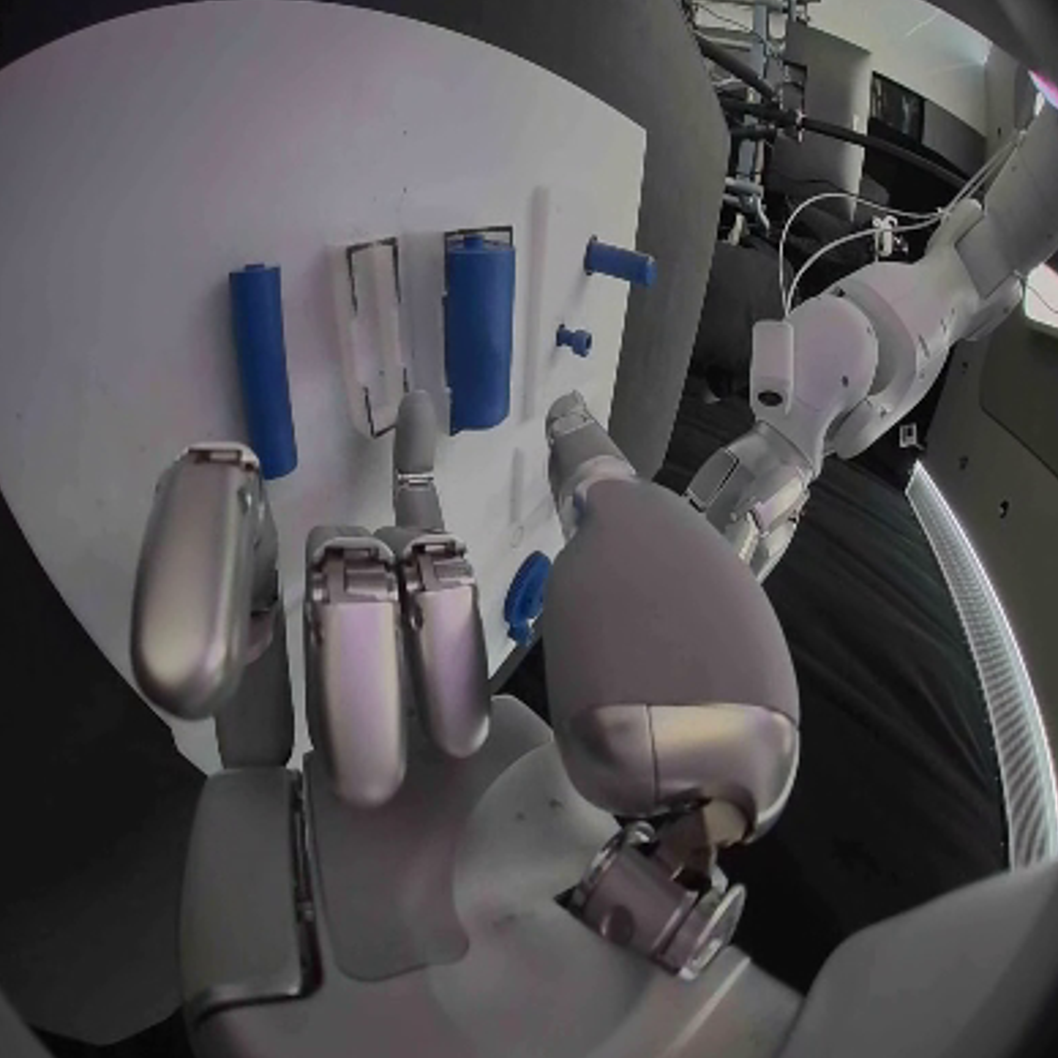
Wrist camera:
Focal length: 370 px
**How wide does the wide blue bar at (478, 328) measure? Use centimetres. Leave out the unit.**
2.5

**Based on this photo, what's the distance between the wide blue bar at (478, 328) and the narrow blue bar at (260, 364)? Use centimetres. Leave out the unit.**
7.5

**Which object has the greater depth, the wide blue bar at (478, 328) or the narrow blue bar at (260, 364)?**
wide blue bar

